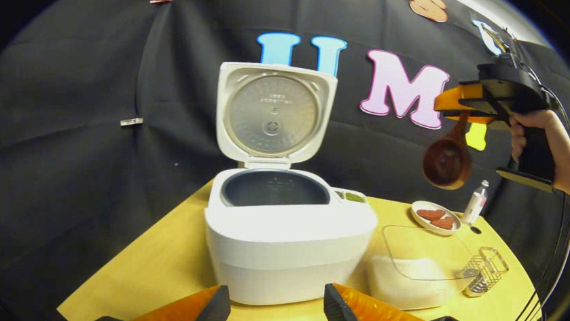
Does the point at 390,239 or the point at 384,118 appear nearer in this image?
the point at 390,239

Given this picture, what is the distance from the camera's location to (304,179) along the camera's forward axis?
0.46m

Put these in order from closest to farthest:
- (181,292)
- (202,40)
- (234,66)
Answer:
(181,292)
(234,66)
(202,40)

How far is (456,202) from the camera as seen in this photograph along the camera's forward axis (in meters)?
0.70

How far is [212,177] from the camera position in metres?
0.90

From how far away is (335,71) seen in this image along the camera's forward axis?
729 mm

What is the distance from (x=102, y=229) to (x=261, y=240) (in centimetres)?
83.4

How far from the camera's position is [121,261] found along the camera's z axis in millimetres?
300

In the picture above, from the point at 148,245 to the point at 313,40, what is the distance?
0.89 metres

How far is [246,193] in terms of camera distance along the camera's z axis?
461mm

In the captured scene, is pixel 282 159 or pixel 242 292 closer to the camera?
pixel 242 292

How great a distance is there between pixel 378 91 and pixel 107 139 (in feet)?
3.36

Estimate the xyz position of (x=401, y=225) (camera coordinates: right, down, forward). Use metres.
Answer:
(0.360, 0.211, 0.569)

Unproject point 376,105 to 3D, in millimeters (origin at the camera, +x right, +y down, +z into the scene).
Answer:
(336, -240, 738)

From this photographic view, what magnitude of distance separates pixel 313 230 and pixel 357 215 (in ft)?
0.22

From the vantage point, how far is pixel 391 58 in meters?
0.67

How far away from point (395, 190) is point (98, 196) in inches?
46.22

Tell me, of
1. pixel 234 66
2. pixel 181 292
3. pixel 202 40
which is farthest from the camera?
pixel 202 40

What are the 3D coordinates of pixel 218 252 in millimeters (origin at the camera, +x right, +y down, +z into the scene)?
(-75, 115, 214)

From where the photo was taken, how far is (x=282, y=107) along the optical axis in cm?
44.4

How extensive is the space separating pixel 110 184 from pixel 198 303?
2.762ft

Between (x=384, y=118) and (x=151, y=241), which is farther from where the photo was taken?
(x=384, y=118)

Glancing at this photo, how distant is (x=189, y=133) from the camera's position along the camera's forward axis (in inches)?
32.90
